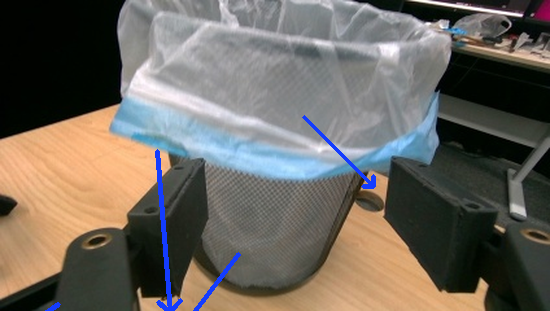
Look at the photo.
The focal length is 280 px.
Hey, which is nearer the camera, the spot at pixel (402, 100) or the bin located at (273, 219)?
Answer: Closer: the spot at pixel (402, 100)
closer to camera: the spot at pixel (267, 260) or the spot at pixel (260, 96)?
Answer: The spot at pixel (260, 96) is closer to the camera.
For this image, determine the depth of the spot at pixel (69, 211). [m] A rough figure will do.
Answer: It's roughly 0.36 metres from the lens.
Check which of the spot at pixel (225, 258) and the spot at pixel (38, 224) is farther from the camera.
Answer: The spot at pixel (38, 224) is farther.
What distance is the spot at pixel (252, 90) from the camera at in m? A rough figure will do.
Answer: It's roughly 0.14 metres from the lens.
